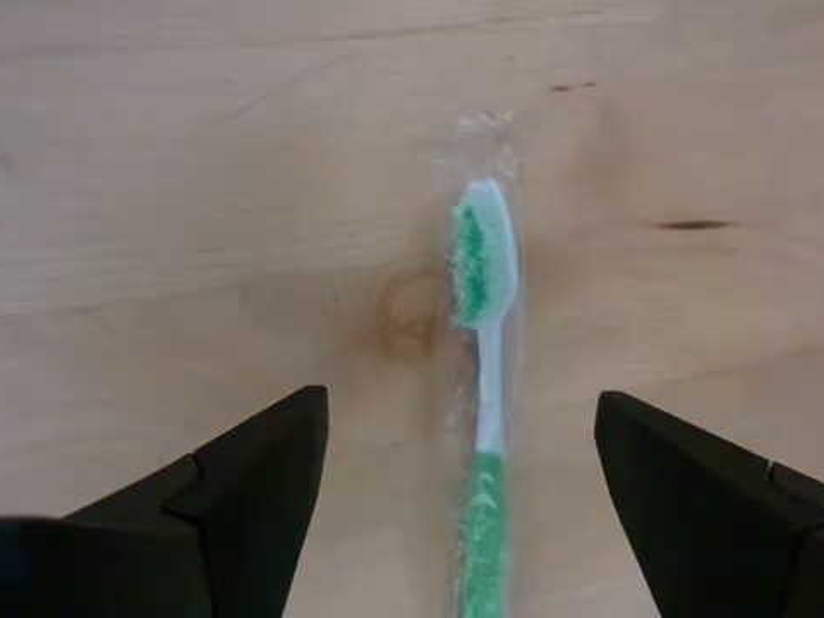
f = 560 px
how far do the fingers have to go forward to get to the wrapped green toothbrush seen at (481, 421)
0.030 m
